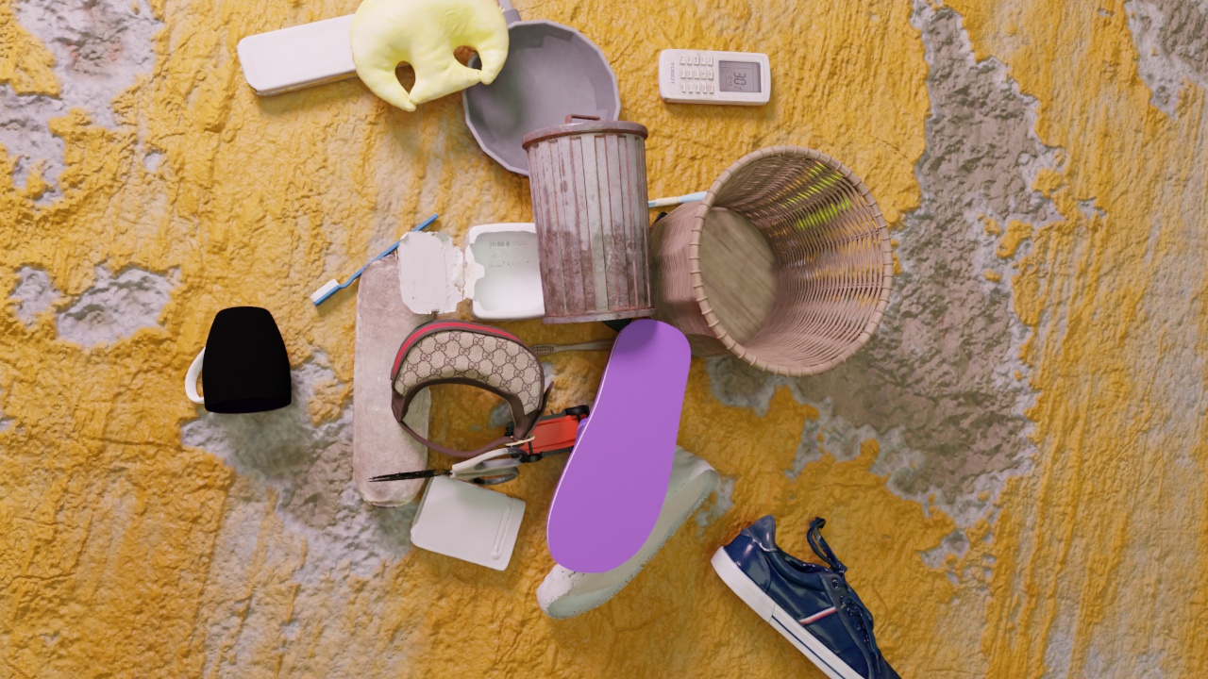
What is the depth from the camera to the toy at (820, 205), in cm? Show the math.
Edges: (784, 200), (844, 180)
True size across the line of sight: about 7.7 cm
Size in pixels = sqrt((844 - 784)^2 + (200 - 180)^2) = 63 px
Focal length: about 870 px
Distance from the camera = focal length * true size / size in pixels = 870 * 7.7 / 63 = 106.3 cm
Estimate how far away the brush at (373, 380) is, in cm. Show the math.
Edges: (394, 254), (386, 506)
True size across the line of sight: about 27.3 cm
Size in pixels = sqrt((394 - 386)^2 + (506 - 254)^2) = 252 px
Distance from the camera = focal length * true size / size in pixels = 870 * 27.3 / 252 = 94.2 cm
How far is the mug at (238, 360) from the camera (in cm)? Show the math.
Edges: (184, 380), (291, 380)
True size across the line of sight: about 11.1 cm
Size in pixels = 291 - 184 = 107 px
Distance from the camera = focal length * true size / size in pixels = 870 * 11.1 / 107 = 90.3 cm
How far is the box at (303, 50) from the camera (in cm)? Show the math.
Edges: (241, 67), (350, 44)
True size across the line of sight: about 12.2 cm
Size in pixels = sqrt((350 - 241)^2 + (67 - 44)^2) = 111 px
Distance from the camera = focal length * true size / size in pixels = 870 * 12.2 / 111 = 95.6 cm
